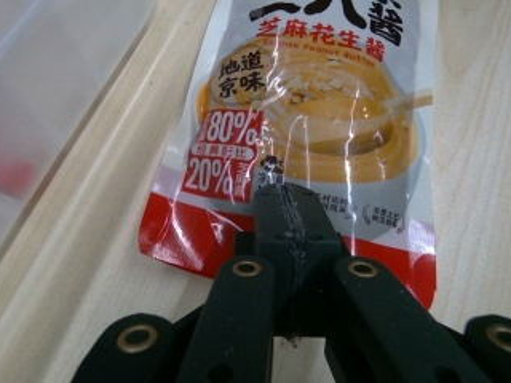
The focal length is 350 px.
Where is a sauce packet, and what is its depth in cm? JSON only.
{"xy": [307, 115], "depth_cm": 11.0}
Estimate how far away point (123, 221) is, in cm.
11.9
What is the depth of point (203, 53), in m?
0.14
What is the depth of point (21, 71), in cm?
8.7
